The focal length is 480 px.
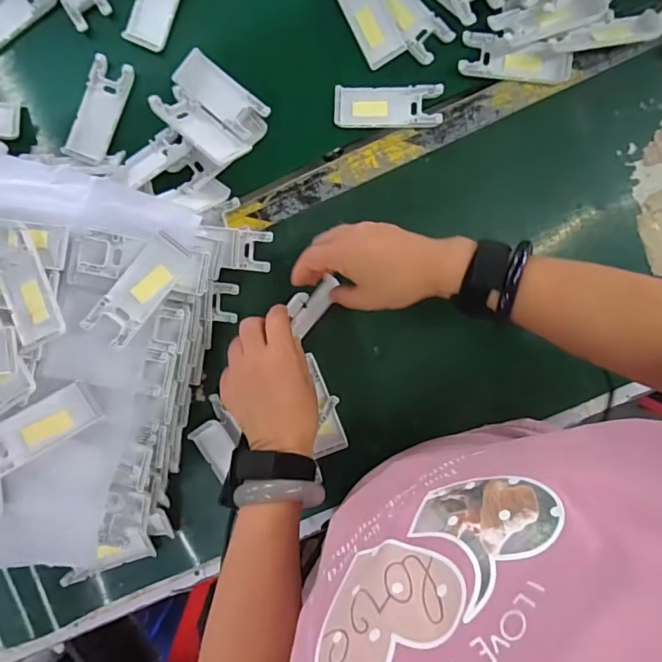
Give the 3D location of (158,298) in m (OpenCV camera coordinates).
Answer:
(-0.149, -0.028, 0.413)

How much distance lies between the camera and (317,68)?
0.487 m

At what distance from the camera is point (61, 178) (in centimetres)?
42.3

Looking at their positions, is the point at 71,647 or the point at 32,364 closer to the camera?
the point at 32,364

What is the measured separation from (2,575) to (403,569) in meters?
0.537

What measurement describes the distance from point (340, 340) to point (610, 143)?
1.101 feet

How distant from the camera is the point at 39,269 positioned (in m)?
0.399

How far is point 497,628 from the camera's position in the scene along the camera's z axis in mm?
190

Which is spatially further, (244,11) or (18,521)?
(244,11)

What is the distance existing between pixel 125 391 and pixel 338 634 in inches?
10.91

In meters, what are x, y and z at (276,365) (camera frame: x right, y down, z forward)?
(-0.045, 0.028, 0.389)

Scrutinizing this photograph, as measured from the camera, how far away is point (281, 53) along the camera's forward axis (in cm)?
48.7

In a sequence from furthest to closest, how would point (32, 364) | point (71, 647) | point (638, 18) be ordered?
point (71, 647) > point (638, 18) > point (32, 364)

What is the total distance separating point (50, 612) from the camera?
0.552 meters

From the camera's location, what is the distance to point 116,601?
1.747 ft

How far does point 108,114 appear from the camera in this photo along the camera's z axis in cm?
49.4

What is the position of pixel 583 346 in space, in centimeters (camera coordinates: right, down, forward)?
(18.3, 1.1, 34.5)

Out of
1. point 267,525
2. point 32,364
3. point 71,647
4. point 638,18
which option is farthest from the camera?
point 71,647

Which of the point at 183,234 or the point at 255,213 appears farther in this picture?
the point at 255,213

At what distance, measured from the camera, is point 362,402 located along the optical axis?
1.651 feet

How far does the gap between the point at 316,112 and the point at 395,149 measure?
9.2cm

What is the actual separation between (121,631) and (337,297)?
1.068m

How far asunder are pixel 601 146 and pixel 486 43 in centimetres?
15.4
